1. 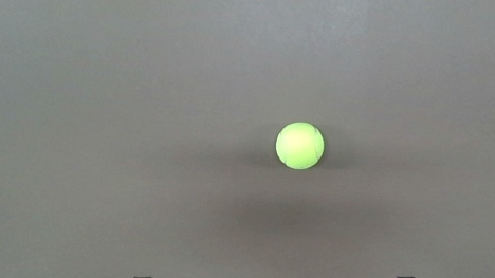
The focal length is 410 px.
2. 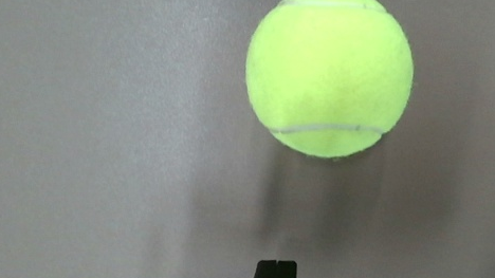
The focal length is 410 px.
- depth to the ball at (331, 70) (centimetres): 14
